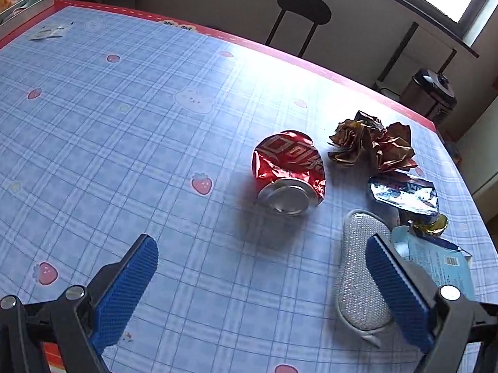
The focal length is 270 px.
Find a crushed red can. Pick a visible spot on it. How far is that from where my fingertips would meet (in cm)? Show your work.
Where the fingertips would meet: at (262, 234), depth ≈ 13.1 cm
Crushed red can: at (287, 164), depth ≈ 34.3 cm
Ahead = object depth - fingertip depth = 34.3 - 13.1 = 21.2 cm
Right of the fingertips ≈ 3.2 cm
Down from the fingertips ≈ -3.4 cm
Straight-line distance = √(ahead² + right² + down²) = √(21.2² + 3.2² + (-3.4)²) = 21.7 cm
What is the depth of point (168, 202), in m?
0.290
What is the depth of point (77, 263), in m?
0.211
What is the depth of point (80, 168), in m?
0.275
